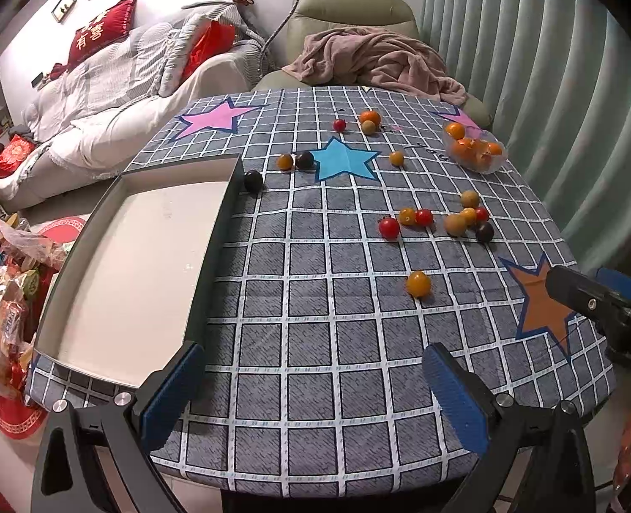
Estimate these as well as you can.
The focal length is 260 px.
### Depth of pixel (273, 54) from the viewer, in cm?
Roughly 121.2 centimeters.

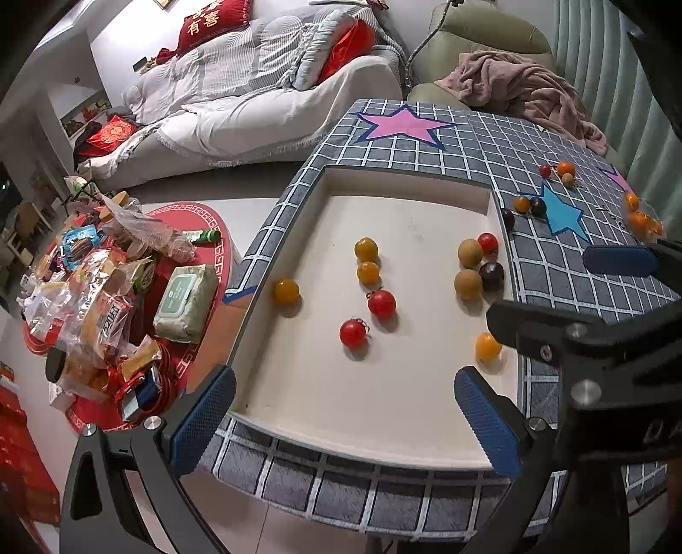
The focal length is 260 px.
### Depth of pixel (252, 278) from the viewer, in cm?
Roughly 24.7 centimeters.

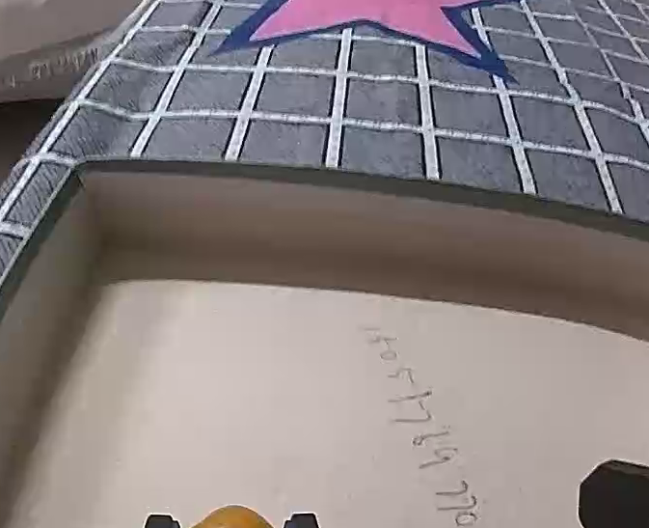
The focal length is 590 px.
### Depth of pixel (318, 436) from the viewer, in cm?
Roughly 14.6 centimeters.

